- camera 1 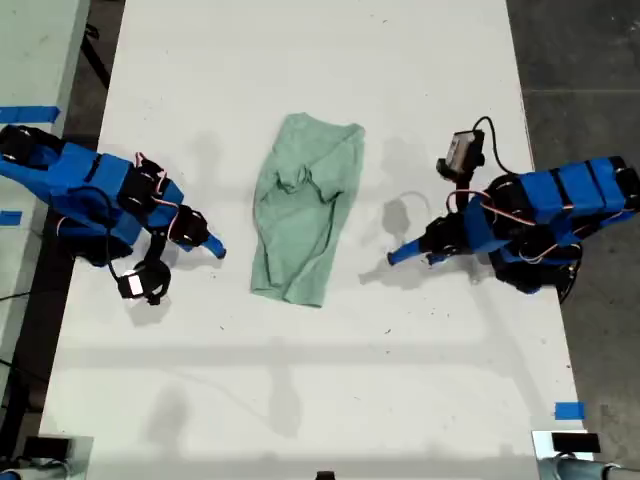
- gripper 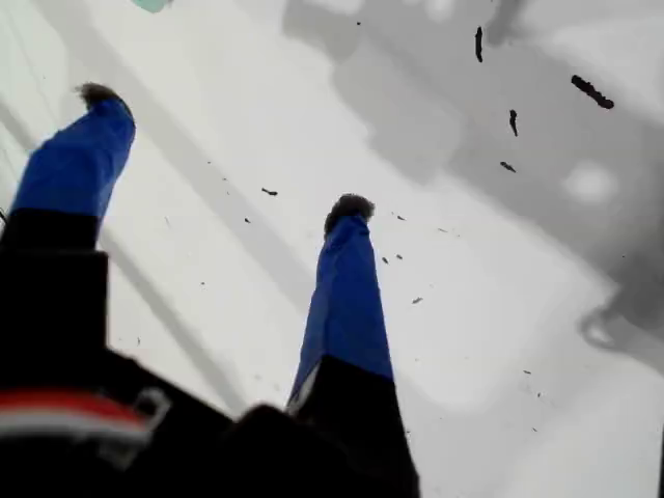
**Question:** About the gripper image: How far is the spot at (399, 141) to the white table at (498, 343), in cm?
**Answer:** 10.1 cm.

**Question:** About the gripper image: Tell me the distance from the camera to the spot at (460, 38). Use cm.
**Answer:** 17.6 cm.

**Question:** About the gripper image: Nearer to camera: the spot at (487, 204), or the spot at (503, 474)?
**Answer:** The spot at (487, 204).

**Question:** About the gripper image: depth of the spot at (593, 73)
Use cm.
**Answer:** 16.0 cm.

